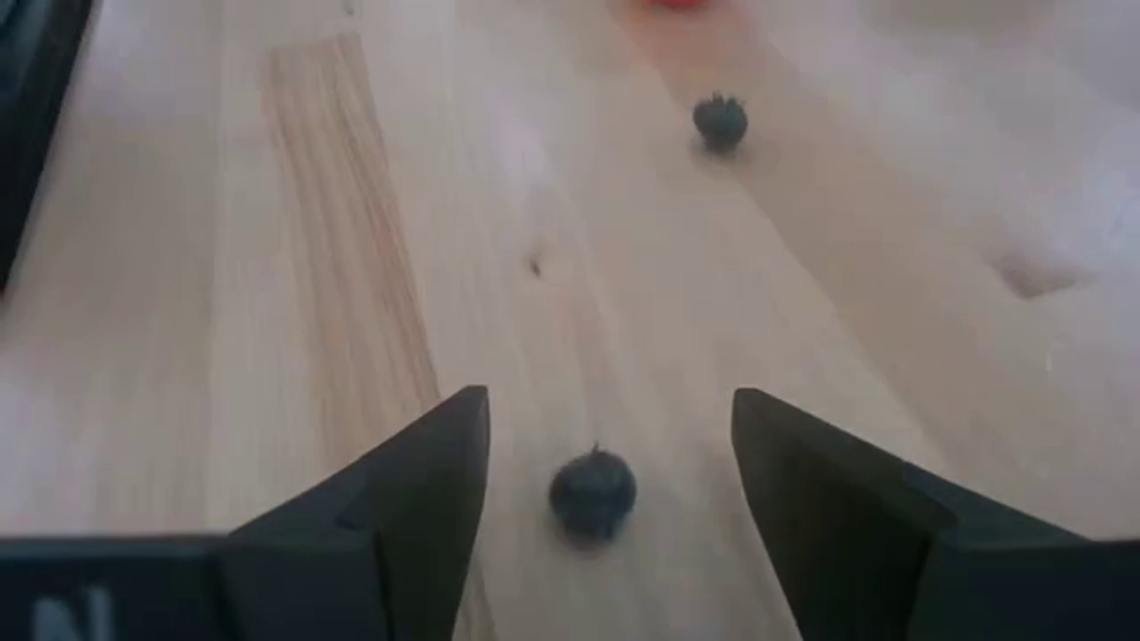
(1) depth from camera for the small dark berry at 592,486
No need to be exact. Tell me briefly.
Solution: The depth of the small dark berry at 592,486 is 11 cm.
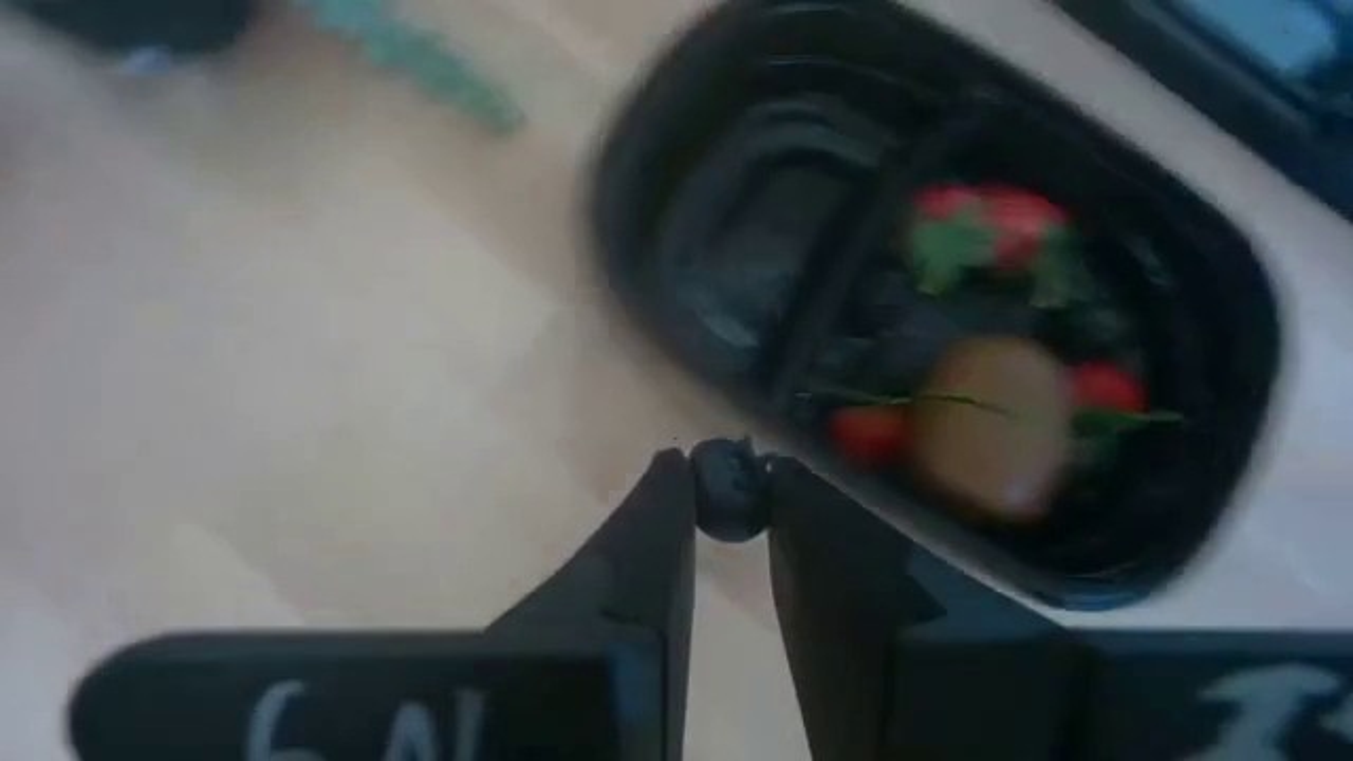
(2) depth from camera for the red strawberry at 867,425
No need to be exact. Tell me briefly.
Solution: The depth of the red strawberry at 867,425 is 23 cm.
